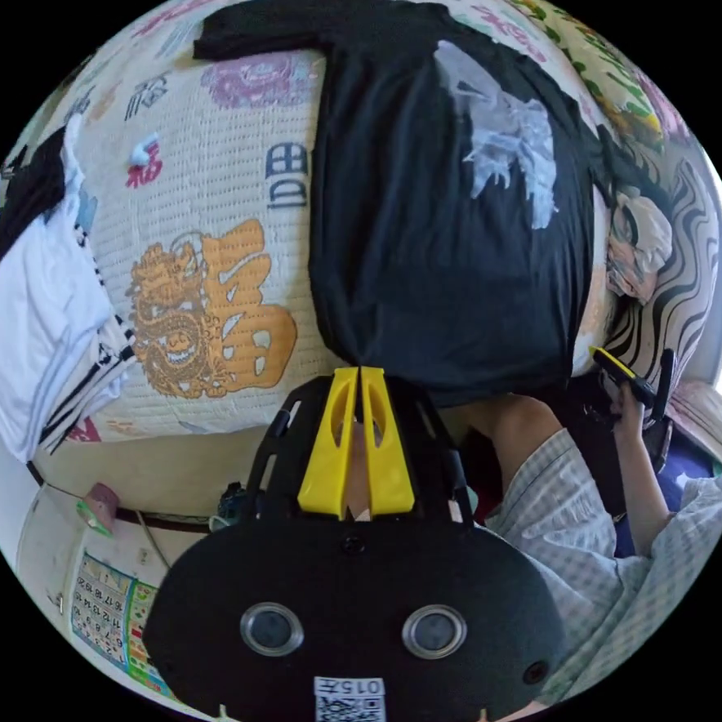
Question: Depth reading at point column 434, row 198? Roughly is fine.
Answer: It's 8 inches away.

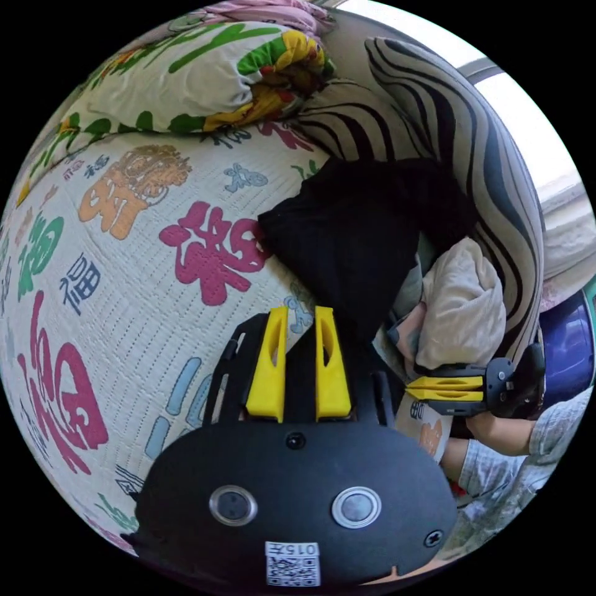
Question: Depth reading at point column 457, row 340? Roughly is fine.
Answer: It's 7 inches away.

